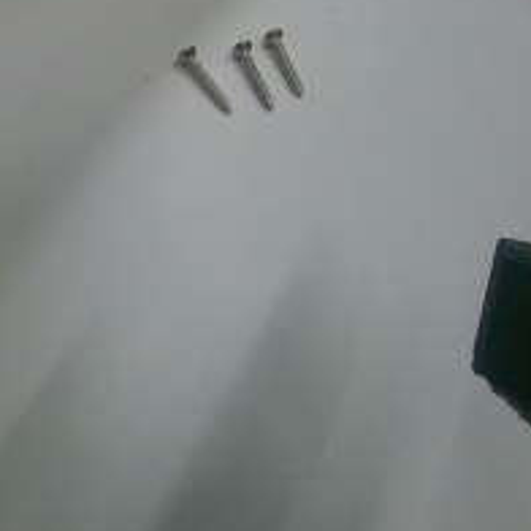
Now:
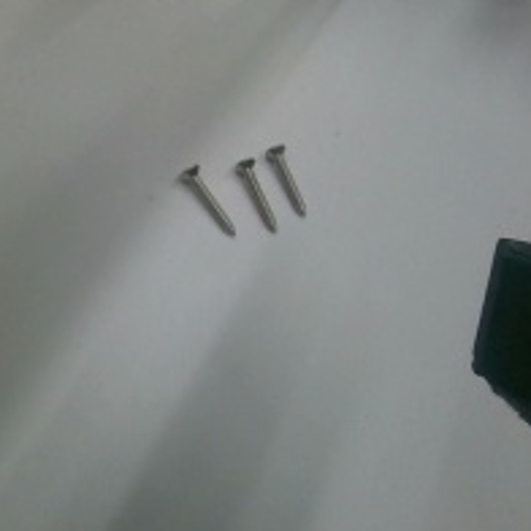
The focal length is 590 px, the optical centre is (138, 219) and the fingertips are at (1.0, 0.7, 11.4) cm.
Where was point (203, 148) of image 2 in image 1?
[200, 34]
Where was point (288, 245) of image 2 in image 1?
[285, 124]
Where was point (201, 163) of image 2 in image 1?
[198, 45]
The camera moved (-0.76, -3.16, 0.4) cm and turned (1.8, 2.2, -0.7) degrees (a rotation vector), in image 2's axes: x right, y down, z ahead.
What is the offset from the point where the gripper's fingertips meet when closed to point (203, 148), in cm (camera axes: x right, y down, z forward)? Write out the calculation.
Same point in image 1: (200, 34)
Lens distortion: small
Corrected for the turn = (200, 34) rotated by (-1.8, -2.2, 0.7) degrees = (179, 55)
Shift in y = 55 − 148 = -93 px
Pixels from centre = 55 − 219 = -164 px
Depth = (focal length × move down − pixels from centre × move ahead) ÷ shift = (590 × (-3.16) − (-164) × 0.4) ÷ (-93) = (-1864.4 − (-65.6)) ÷ (-93) = -1798.8 ÷ (-93) = 19.3 cm
Right of the camera = (x − centre x) × depth ÷ focal length = (203 − 138) × 19.3 ÷ 590 = 2.1 cm
Down from the camera = (y − centre y) × depth ÷ focal length = (148 − 219) × 19.3 ÷ 590 = -2.3 cm
From the fingertips = (right, down, depth) − fingertips = (2.1, -2.3, 19.3) − (1.0, 0.7, 11.4) = (1.1, -3.0, 7.9) cm
Between the fingers? no
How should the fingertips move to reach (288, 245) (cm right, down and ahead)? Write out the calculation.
Same point in image 1: (285, 124)
Lens distortion: small
Corrected for the turn = (285, 124) rotated by (-1.8, -2.2, 0.7) degrees = (262, 145)
Shift in y = 145 − 245 = -100 px
Pixels from centre = 145 − 219 = -74 px
Depth = (focal length × move down − pixels from centre × move ahead) ÷ shift = (590 × (-3.16) − (-74) × 0.4) ÷ (-100) = (-1864.4 − (-29.6)) ÷ (-100) = -1834.8 ÷ (-100) = 18.3 cm
Right of the camera = (x − centre x) × depth ÷ focal length = (288 − 138) × 18.3 ÷ 590 = 4.7 cm
Down from the camera = (y − centre y) × depth ÷ focal length = (245 − 219) × 18.3 ÷ 590 = 0.8 cm
From the fingertips = (right, down, depth) − fingertips = (4.7, 0.8, 18.3) − (1.0, 0.7, 11.4) = (3.7, 0.1, 6.9) cm
Between the fingers? no
